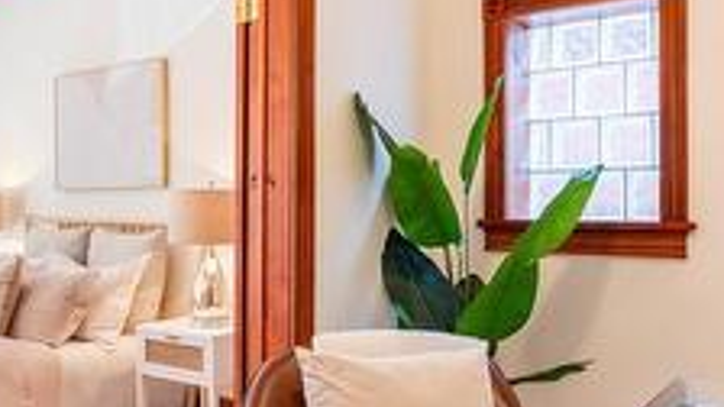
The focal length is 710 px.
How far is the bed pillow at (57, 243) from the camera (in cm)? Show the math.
Edges: (24, 238), (87, 246)
True span ≈ 37.7 cm
Span in pixels = √((87 - 24)² + (246 - 238)²) = 64 px
Depth = focal length · true span / span in pixels = 710 · 37.7 / 64 = 418.2 cm
